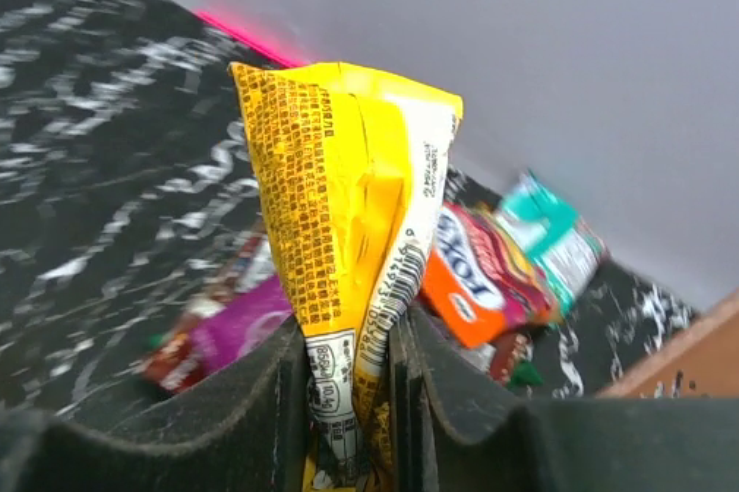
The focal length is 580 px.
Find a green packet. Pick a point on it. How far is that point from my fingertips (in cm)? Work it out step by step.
Where the fingertips would meet: pixel (354, 316), depth ≈ 14.9 cm
Green packet: pixel (549, 230), depth ≈ 57.6 cm
Ahead = object depth - fingertip depth = 57.6 - 14.9 = 42.7 cm
Right of the fingertips ≈ 17.2 cm
Down from the fingertips ≈ -3.8 cm
Straight-line distance = √(ahead² + right² + down²) = √(42.7² + 17.2² + (-3.8)²) = 46.2 cm
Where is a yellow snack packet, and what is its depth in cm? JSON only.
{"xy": [347, 139], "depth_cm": 12.6}
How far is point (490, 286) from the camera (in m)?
0.44
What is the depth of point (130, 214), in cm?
48.7
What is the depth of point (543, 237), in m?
0.57
